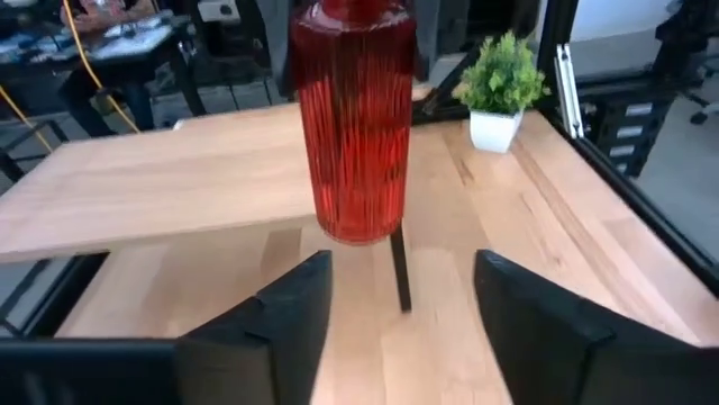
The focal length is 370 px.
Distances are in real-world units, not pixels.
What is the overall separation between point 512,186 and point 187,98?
6.896 feet

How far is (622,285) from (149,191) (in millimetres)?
484

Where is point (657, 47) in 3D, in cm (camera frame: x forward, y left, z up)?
(64.6, -52.9, 28.3)

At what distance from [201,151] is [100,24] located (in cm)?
224.1

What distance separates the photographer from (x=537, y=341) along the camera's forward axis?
0.234ft

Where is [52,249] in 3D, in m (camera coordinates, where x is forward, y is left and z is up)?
(0.304, 0.262, -0.036)

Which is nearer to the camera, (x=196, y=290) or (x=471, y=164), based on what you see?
(x=196, y=290)

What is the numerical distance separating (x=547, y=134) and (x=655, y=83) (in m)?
0.237

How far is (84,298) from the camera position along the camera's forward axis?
450mm

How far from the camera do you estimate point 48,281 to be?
0.452 meters

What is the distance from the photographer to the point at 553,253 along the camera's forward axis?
0.416 metres

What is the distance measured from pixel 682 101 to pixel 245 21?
110.09 inches

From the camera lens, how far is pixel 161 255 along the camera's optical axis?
0.493 metres

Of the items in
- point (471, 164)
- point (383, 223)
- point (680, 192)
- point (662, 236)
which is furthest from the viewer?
point (680, 192)

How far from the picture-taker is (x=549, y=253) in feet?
1.367

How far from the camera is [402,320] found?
0.374m

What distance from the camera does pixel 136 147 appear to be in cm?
42.0

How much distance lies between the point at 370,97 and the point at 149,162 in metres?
0.337

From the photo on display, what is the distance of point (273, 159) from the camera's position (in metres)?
0.363

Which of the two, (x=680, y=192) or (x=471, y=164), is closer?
(x=471, y=164)

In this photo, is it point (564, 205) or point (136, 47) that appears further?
point (136, 47)

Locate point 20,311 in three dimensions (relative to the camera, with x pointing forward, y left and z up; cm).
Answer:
(41.7, 39.5, -12.1)

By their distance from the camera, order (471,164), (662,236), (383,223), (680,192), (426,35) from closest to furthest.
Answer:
(426,35) → (383,223) → (662,236) → (471,164) → (680,192)
